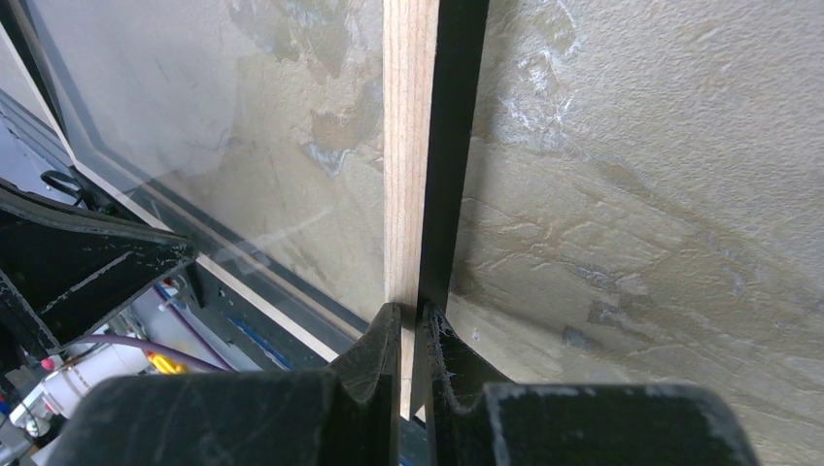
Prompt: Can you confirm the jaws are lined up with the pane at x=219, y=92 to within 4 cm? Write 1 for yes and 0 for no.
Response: 0

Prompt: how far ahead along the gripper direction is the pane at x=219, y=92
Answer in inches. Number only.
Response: 3.6

